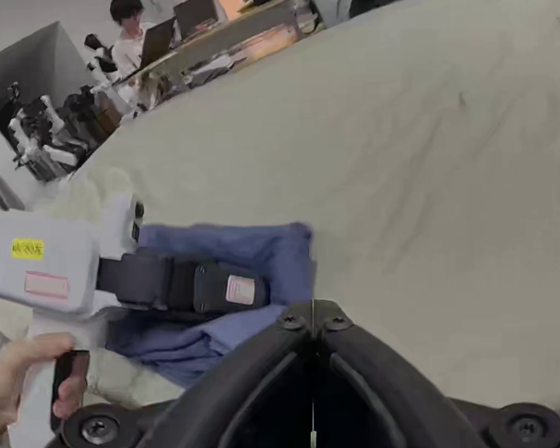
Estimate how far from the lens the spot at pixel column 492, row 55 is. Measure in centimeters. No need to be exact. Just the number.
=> 31
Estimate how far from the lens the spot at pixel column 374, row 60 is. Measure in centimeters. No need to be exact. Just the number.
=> 48
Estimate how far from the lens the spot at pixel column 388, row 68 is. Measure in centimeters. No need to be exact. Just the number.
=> 42
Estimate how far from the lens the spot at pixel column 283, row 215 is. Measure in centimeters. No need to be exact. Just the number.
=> 31
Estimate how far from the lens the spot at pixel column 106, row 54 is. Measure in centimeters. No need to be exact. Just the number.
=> 312
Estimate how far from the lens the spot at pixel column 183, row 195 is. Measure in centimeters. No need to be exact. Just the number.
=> 46
